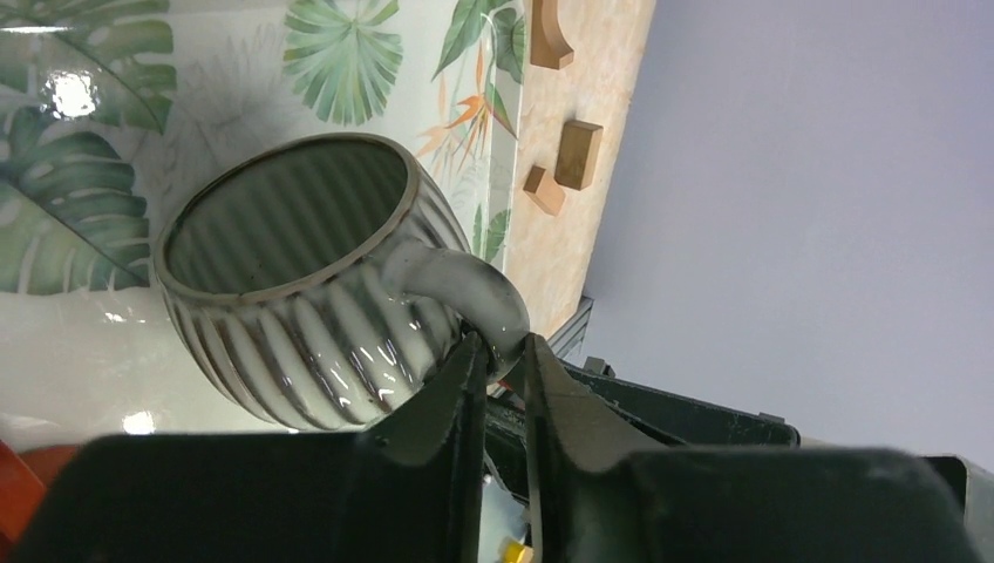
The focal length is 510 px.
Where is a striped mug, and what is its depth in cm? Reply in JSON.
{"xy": [322, 276], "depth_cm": 13.1}
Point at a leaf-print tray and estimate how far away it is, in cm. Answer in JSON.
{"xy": [156, 88], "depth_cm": 16.1}
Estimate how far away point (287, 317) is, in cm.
12.9
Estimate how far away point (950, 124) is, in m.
0.542
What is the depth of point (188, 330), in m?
0.140
